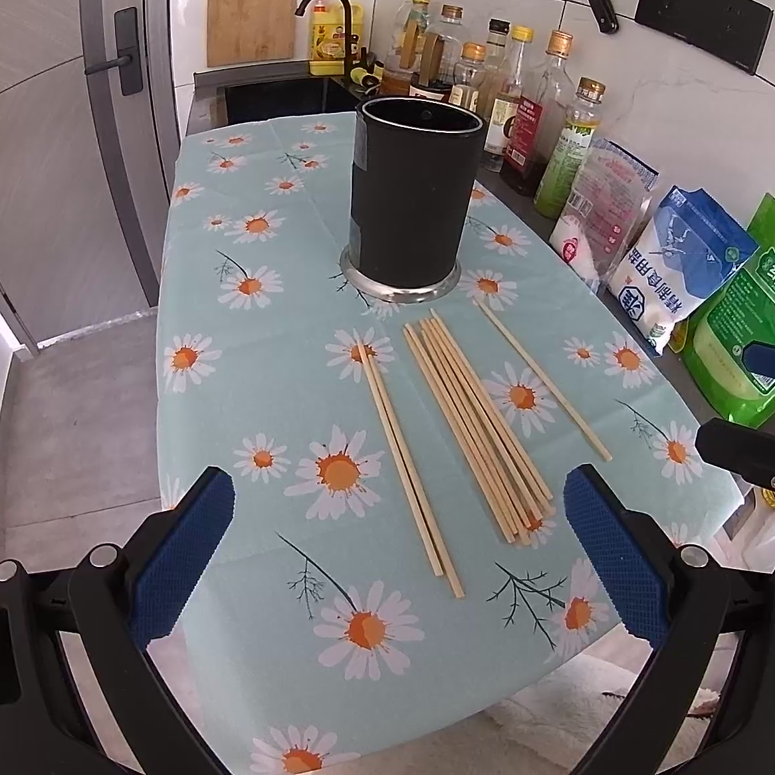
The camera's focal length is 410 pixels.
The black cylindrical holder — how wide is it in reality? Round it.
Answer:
10 cm.
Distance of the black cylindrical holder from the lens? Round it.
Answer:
27 cm.
